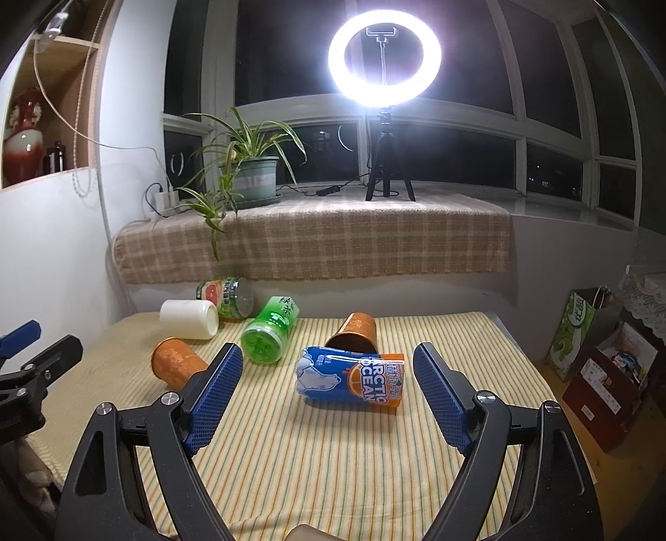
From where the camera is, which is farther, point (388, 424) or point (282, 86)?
point (282, 86)

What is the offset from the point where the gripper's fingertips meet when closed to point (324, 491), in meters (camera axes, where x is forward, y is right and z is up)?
(0.052, -0.004, -0.169)

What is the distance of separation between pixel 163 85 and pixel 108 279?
0.687 m

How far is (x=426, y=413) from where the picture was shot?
0.854 ft

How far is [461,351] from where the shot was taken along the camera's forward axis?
35.4cm

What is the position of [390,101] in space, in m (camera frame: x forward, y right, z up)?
(0.437, 0.131, 0.369)

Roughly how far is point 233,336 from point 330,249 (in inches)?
9.35

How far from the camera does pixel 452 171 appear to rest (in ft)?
3.592

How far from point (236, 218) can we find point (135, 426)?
1.480ft

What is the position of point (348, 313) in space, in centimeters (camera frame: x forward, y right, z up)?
(51.6, 4.1, -7.4)

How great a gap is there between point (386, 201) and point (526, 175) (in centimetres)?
114.8

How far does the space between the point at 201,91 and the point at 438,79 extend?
46.55 inches

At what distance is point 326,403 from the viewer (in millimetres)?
293

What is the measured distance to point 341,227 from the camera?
17.70 inches

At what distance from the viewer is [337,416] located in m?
0.272

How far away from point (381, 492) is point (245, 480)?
13.5 cm

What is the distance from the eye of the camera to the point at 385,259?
46.9 cm

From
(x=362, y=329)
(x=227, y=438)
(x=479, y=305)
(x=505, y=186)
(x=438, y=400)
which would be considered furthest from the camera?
(x=505, y=186)

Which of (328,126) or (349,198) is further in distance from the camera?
(328,126)

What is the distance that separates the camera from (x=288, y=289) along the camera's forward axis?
1.659 ft

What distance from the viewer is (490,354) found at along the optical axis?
334mm

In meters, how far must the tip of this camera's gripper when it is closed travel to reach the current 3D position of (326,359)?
0.160

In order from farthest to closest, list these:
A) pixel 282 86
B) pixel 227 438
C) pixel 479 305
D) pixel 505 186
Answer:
pixel 505 186 > pixel 282 86 > pixel 479 305 > pixel 227 438

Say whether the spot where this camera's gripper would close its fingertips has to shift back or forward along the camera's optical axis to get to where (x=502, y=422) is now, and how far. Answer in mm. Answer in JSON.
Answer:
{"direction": "back", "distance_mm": 74}

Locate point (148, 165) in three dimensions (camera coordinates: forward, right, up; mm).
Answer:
(606, -569, 353)

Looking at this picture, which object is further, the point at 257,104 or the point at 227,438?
the point at 257,104

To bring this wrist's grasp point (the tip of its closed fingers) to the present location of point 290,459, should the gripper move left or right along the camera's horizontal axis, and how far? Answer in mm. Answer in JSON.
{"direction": "left", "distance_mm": 40}
